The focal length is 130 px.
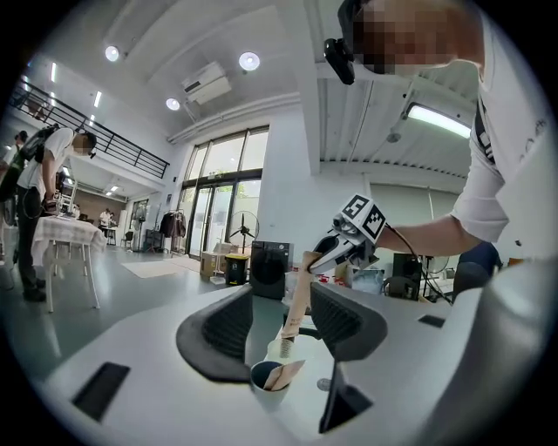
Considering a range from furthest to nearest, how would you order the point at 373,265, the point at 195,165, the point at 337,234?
1. the point at 195,165
2. the point at 373,265
3. the point at 337,234

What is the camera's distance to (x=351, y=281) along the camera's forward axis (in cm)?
174.0

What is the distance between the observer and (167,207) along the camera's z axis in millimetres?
3785

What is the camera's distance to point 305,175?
269.1 centimetres

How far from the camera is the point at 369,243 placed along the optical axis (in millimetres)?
231

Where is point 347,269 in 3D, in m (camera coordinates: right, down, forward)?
(1.174, 0.832, 2.074)

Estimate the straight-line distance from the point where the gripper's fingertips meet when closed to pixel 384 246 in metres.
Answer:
0.306

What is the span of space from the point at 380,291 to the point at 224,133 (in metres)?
5.930

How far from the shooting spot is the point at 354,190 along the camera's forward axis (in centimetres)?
239.3

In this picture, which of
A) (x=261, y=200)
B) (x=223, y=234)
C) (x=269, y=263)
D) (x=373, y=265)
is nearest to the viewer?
(x=269, y=263)

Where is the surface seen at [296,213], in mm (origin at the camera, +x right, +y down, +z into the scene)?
(323, -163, 2627)

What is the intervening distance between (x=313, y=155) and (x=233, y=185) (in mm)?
2327

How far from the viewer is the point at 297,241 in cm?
253.5

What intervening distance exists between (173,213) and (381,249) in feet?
17.574

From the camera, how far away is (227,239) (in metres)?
3.257

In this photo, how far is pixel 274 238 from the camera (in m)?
2.671

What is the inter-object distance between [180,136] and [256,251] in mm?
5710

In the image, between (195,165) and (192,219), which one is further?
(195,165)

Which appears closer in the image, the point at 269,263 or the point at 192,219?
the point at 269,263

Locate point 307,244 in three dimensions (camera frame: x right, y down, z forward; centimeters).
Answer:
(52.7, 43.2, 248.1)

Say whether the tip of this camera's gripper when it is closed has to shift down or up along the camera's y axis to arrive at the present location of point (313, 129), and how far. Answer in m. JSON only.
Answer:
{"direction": "up", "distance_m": 1.286}

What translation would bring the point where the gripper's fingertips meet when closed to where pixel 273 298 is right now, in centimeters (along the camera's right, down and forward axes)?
(-10.2, 104.9, 162.9)

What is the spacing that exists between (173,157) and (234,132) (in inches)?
117.49

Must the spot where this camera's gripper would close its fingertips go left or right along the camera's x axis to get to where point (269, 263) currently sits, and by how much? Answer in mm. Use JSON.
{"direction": "left", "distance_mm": 151}

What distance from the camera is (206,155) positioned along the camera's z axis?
13.244 ft

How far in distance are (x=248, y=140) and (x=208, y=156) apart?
5.226ft
